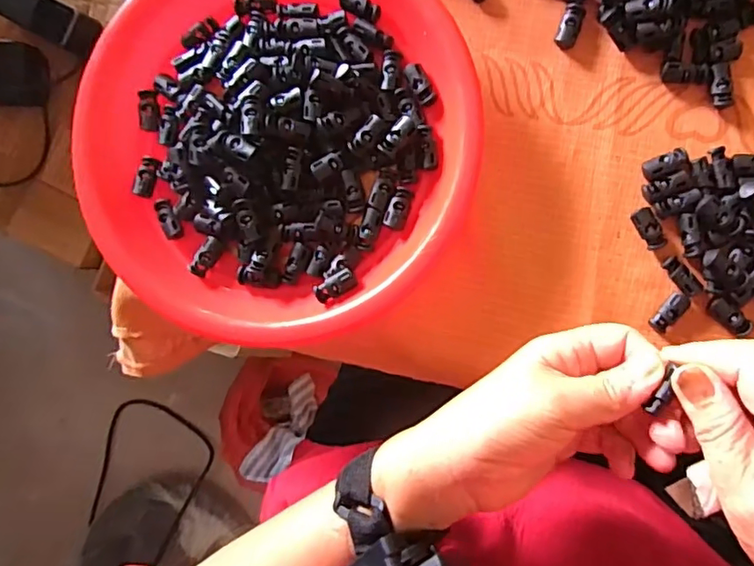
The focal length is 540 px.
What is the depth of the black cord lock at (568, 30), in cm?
35.7
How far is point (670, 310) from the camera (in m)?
0.34
